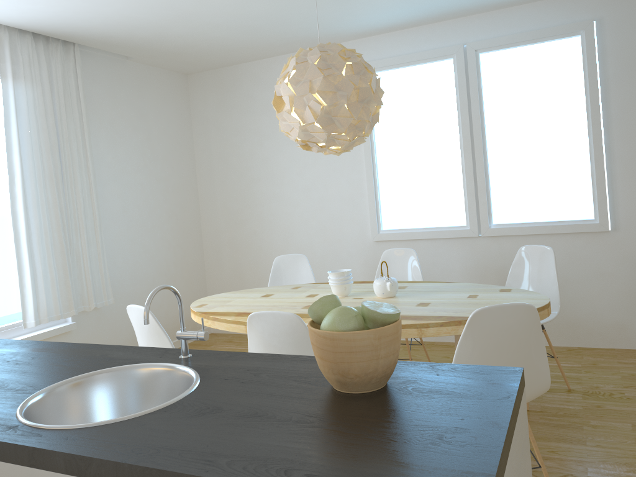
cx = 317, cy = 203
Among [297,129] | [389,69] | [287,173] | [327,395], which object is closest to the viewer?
[327,395]

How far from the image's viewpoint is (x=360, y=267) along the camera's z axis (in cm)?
501

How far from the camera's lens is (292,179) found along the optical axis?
526cm

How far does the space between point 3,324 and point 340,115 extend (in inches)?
110

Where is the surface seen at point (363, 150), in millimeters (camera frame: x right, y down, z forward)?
(404, -478, 4937)

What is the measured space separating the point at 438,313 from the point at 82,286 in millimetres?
2831

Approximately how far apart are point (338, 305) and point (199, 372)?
435 millimetres

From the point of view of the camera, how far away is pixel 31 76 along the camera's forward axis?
3.97 metres

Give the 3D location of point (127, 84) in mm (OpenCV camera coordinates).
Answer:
(-1707, -1064, 4913)

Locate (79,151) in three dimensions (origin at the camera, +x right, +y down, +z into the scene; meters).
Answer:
(-1.87, -0.41, 4.32)

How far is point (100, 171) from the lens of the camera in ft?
15.0

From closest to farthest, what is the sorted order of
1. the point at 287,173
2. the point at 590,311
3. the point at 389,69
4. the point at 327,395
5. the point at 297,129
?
the point at 327,395, the point at 297,129, the point at 590,311, the point at 389,69, the point at 287,173

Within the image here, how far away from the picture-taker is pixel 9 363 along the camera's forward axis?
1.63 meters

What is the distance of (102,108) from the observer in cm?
464

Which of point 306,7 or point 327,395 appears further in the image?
point 306,7

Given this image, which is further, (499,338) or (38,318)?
(38,318)

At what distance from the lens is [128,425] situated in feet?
3.57

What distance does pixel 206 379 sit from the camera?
4.34 ft

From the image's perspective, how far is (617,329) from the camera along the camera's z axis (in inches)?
164

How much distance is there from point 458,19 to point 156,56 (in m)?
2.64

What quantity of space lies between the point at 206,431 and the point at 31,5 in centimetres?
336

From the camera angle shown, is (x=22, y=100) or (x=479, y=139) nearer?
(x=22, y=100)

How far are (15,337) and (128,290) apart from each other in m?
1.05
